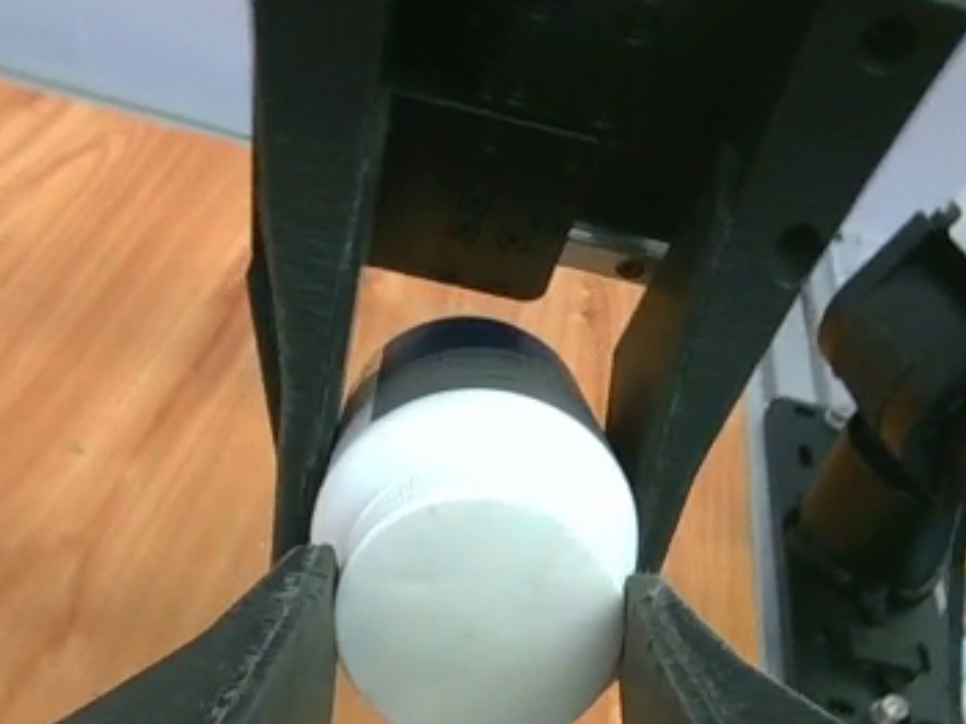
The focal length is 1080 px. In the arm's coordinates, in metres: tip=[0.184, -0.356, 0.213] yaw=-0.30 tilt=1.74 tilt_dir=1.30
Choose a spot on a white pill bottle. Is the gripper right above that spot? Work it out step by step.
White pill bottle: pixel (474, 510)
Spot straight below the gripper: (482, 586)
Error right in the picture ≈ -0.004 m
Error up in the picture ≈ -0.003 m
Picture right, in the arm's axes = (cos(yaw), sin(yaw)) = (cos(-0.30), sin(-0.30)) = (0.955, -0.296)
Picture up, in the arm's axes = (-sin(yaw), cos(yaw)) = (0.296, 0.955)
Move = error right * picture right + error up * picture up = -0.004 * (0.955, -0.296) + (-0.003) * (0.296, 0.955) = (-0.005, -0.002) m
Goal = tip + move = (0.184, -0.356) + (-0.005, -0.002) = (0.179, -0.358) m
Length of the move = sqrt((-0.005)^2 + (-0.002)^2) = 0.005 m
Lined up (within 0.02 m)? 0.005 < 0.02, so yes
